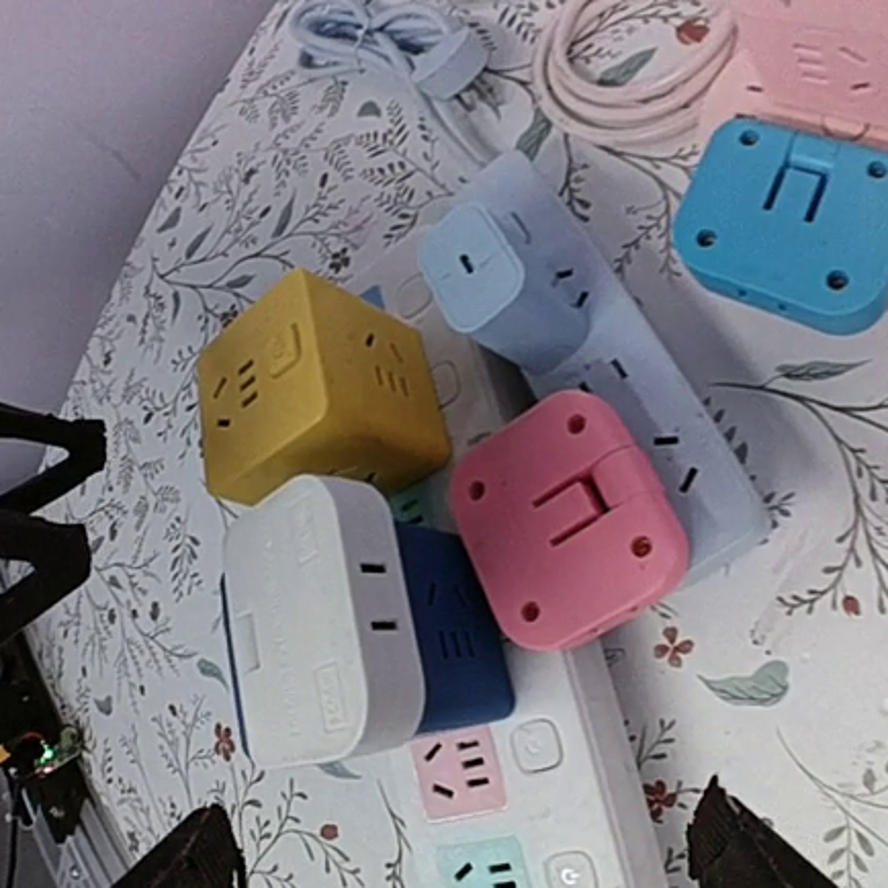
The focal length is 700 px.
Which side of the pink plug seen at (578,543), left or right in the camera view, faces away from the yellow cube seen at (314,383)?
Right

If this photo were turned upside down, would the yellow cube seen at (314,383) show up to the right or left of the pink plug?
Right

